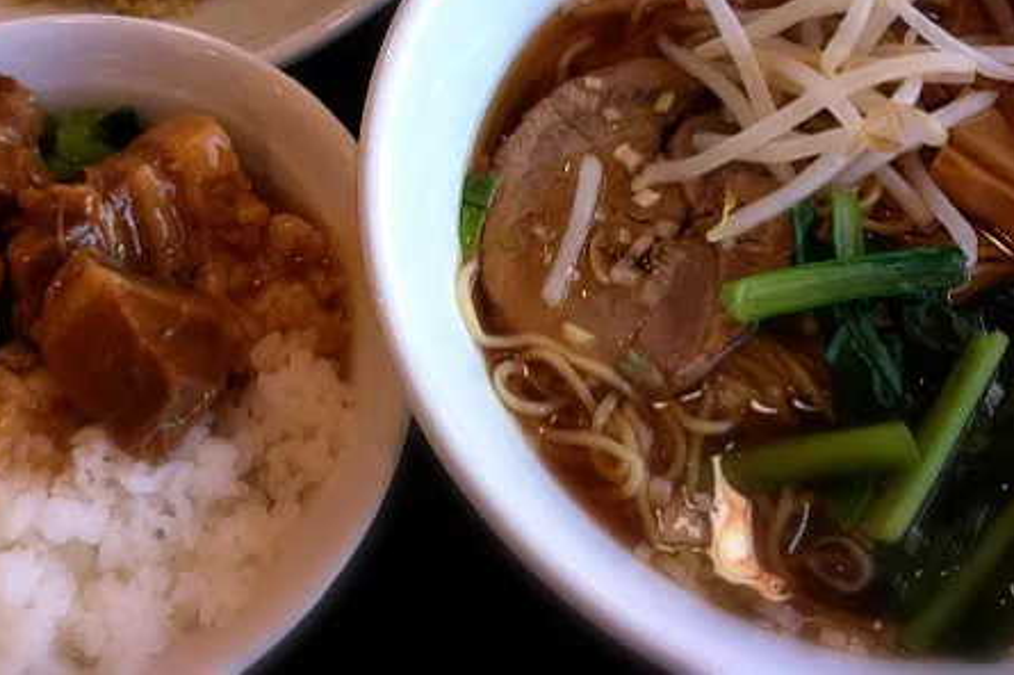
The camera is separated from the leafy green vegetable seen at (841,281) by 0.398 metres.
In camera coordinates, the spot at pixel (53,160) has a depth of 0.465 metres.
From the viewpoint of this photo, the spot at pixel (753,233) is 0.410 metres away.
Looking through the camera, the spot at pixel (224,366) is about 0.428 metres away.
